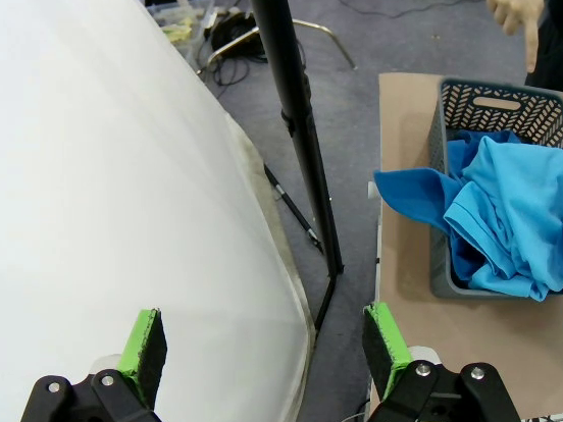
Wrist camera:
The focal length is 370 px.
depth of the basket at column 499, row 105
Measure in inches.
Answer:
19.4 inches
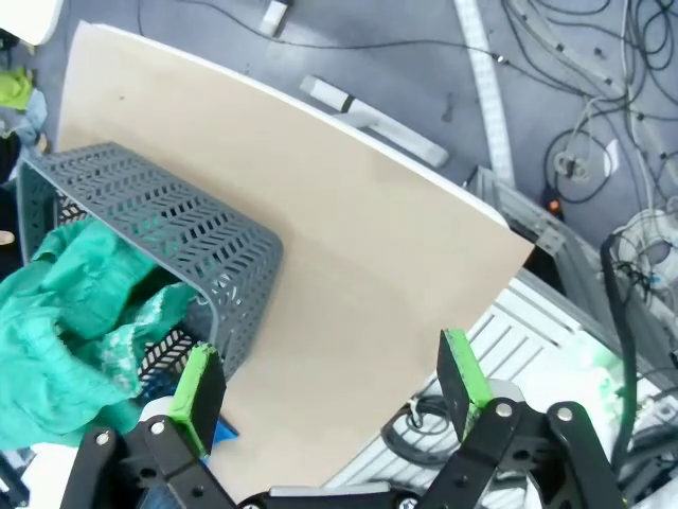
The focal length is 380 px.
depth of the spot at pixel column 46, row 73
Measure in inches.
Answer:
60.9 inches
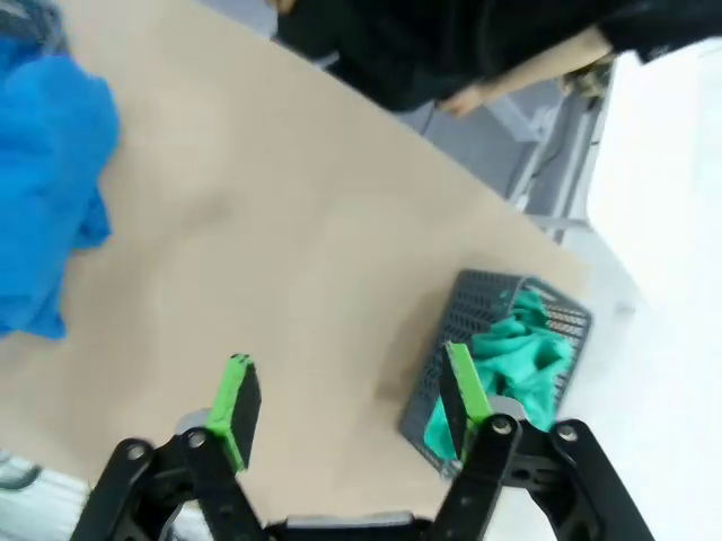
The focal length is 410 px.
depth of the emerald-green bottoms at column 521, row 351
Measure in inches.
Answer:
17.2 inches
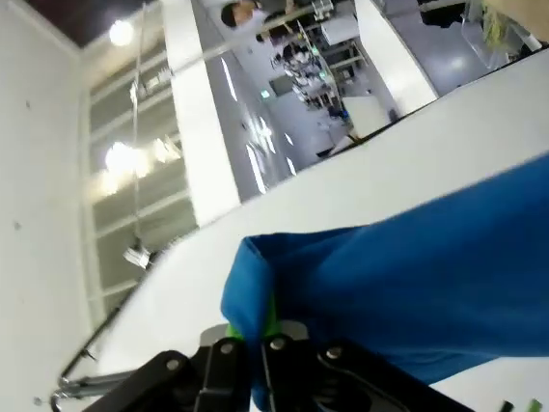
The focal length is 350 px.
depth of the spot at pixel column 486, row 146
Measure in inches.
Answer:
36.1 inches
